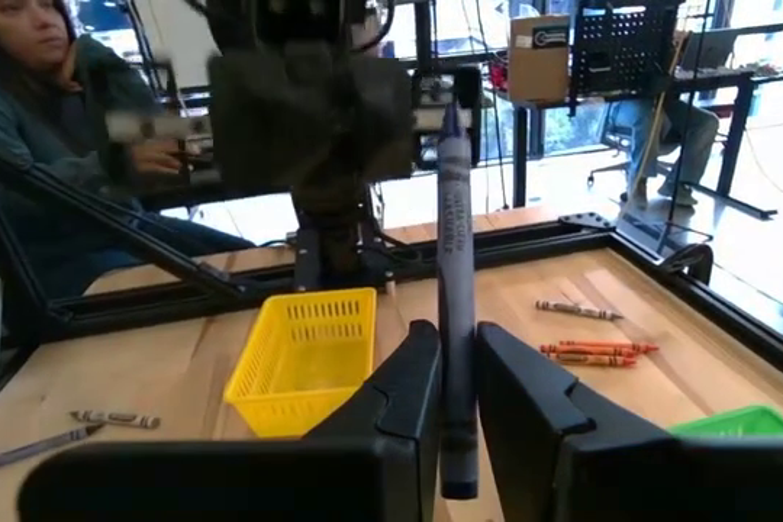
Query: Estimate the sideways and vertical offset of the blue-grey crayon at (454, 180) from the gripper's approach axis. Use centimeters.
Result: 0.2 cm to the left and 3.3 cm up
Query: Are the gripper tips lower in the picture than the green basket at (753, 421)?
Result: no
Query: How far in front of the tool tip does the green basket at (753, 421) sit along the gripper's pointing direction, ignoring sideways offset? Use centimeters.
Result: 15.5 cm
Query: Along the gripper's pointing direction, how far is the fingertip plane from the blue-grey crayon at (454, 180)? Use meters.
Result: 0.021 m
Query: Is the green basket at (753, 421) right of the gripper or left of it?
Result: right
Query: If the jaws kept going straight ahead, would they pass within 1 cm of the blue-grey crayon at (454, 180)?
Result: no
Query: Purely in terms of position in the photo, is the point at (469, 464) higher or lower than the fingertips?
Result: lower
